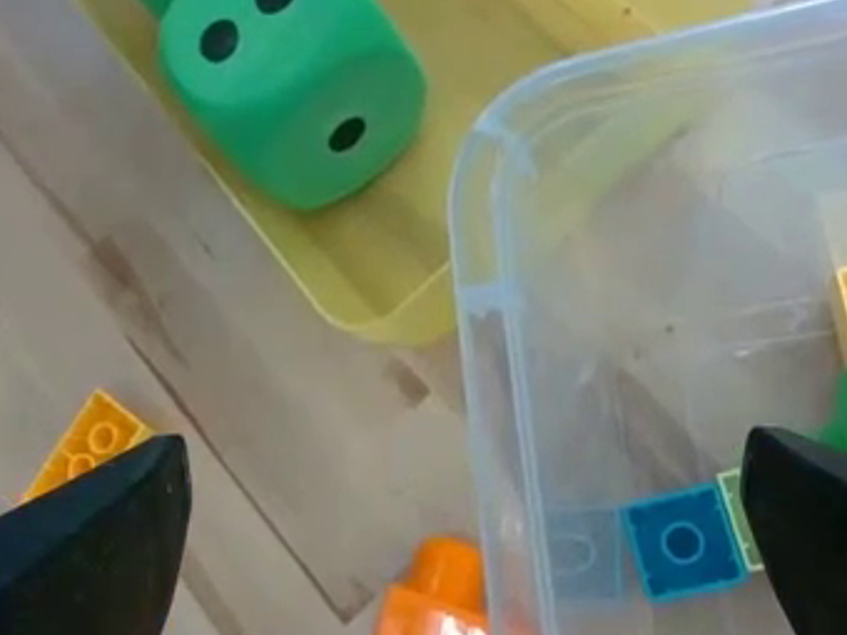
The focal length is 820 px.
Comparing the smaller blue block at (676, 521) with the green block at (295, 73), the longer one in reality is the green block.
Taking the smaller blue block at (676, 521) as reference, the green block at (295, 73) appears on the left side in the photo.
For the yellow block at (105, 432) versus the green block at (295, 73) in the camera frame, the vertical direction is down.
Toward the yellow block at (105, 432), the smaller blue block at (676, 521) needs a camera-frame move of 218 mm to the left, 21 mm up and 79 mm forward.
